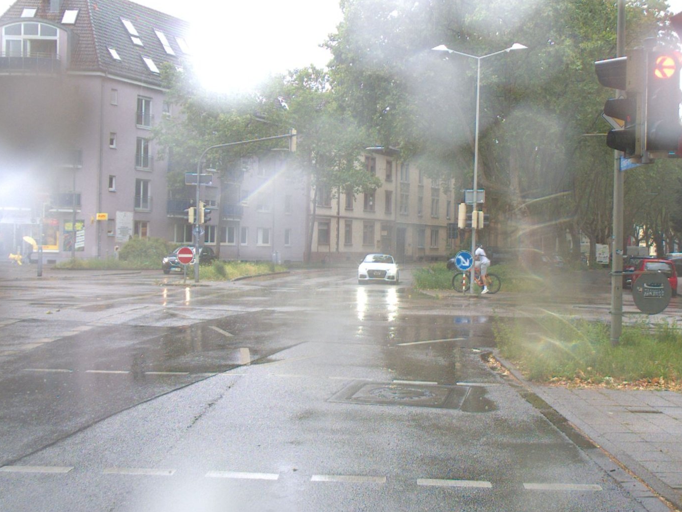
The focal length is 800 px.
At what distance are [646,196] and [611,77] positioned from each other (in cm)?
107

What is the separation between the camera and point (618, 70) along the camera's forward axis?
7019mm

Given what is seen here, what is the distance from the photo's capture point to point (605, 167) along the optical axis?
7.19 m

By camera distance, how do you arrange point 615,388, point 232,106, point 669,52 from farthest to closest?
1. point 232,106
2. point 615,388
3. point 669,52

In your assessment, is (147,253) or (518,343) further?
(147,253)

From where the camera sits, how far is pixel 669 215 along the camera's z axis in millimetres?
7009

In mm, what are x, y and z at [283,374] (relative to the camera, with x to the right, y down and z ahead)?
(-667, 1302, 9387)

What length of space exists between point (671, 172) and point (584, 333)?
503cm

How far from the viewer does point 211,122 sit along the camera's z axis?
51525mm

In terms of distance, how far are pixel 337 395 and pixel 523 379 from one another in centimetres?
245

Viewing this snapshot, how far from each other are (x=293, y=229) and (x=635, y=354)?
2437 inches

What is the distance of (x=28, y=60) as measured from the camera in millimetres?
52317

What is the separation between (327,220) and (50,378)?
1694 inches

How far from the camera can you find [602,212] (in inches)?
286

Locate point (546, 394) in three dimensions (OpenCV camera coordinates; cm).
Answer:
(217, 139, 844)

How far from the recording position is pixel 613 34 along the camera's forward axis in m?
6.98

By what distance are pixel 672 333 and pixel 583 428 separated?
18.2 ft

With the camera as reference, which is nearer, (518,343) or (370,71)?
(518,343)

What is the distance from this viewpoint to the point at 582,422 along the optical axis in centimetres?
717

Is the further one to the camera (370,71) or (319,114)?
(319,114)

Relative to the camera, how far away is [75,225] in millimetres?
45394

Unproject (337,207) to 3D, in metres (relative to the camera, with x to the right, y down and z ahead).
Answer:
(-0.38, -4.39, 76.91)

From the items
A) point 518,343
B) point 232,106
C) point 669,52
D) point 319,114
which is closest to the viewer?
point 669,52
